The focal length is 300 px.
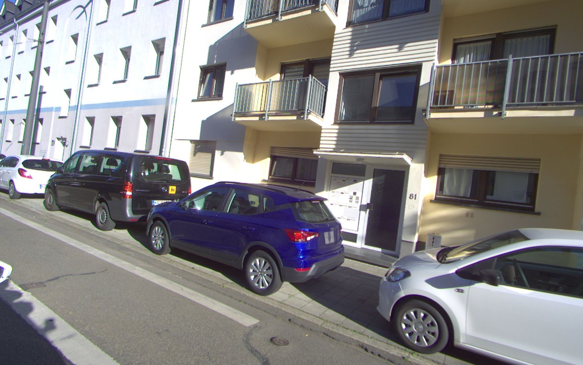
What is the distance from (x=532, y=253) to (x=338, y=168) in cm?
592

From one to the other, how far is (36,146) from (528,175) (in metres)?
24.4

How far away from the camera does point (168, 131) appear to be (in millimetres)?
11757

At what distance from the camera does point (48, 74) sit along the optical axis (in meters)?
19.1

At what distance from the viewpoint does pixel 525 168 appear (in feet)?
21.3

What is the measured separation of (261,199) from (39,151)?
797 inches

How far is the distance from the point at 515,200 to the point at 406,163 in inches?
98.0

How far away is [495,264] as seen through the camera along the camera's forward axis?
3.04 meters

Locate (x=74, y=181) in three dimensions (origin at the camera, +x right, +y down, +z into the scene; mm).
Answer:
(-5843, -249, 8020)

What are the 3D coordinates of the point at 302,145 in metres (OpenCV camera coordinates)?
(0.30, -1.37, 9.40)

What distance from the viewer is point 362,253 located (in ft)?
25.1

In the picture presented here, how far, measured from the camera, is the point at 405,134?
7.22 meters

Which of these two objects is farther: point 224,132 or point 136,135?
point 136,135

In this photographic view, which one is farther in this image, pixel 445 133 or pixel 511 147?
pixel 445 133

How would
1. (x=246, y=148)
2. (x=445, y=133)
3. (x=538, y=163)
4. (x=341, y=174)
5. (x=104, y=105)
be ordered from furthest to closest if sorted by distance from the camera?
(x=104, y=105) > (x=246, y=148) > (x=341, y=174) > (x=445, y=133) > (x=538, y=163)

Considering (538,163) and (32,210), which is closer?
(538,163)

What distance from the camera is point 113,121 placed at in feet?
46.9

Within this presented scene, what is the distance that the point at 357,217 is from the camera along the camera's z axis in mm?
7938

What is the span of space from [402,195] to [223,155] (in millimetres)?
6058

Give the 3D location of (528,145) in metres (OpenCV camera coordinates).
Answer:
(5.06, -0.94, 6.43)

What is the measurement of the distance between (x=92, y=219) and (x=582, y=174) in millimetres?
11665

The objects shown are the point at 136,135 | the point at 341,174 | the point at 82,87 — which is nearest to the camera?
the point at 341,174

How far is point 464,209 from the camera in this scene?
22.9 feet
